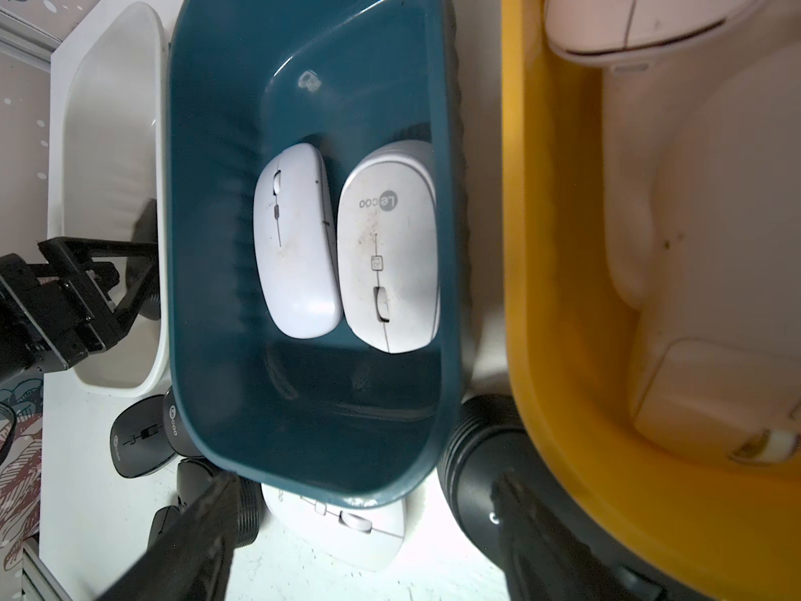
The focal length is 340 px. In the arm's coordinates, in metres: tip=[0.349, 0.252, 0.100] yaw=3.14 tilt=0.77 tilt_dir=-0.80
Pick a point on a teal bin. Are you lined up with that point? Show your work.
Teal bin: at (222, 260)
Where the gripper would land if it went straight down: (403, 463)
Error right in the image ≈ -0.139 m
Error up in the image ≈ 0.079 m
Image right, in the arm's axes = (cos(yaw), sin(yaw)) = (cos(3.14), sin(3.14)) = (-1.000, 0.002)
Image up, in the arm's axes = (-sin(yaw), cos(yaw)) = (-0.002, -1.000)
Move = error right × image right + error up × image up = -0.139 × (-1.000, 0.002) + 0.079 × (-0.002, -1.000) = (0.139, -0.079) m
New position = tip + move = (0.349, 0.252) + (0.139, -0.079) = (0.488, 0.173) m
Distance to move = √(0.139² + (-0.079)²) = 0.160 m
Lined up (within 0.02 m)? 0.160 ≥ 0.02, so no
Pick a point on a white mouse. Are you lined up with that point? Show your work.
White mouse: at (341, 526)
Where the gripper would land if it went straight down: (403, 463)
Error right in the image ≈ -0.058 m
Error up in the image ≈ -0.055 m
Image right, in the arm's axes = (cos(yaw), sin(yaw)) = (cos(3.14), sin(3.14)) = (-1.000, 0.002)
Image up, in the arm's axes = (-sin(yaw), cos(yaw)) = (-0.002, -1.000)
Move = error right × image right + error up × image up = -0.058 × (-1.000, 0.002) + (-0.055) × (-0.002, -1.000) = (0.058, 0.055) m
New position = tip + move = (0.349, 0.252) + (0.058, 0.055) = (0.407, 0.307) m
Distance to move = √(0.058² + 0.055²) = 0.080 m
Lined up (within 0.02 m)? 0.080 ≥ 0.02, so no
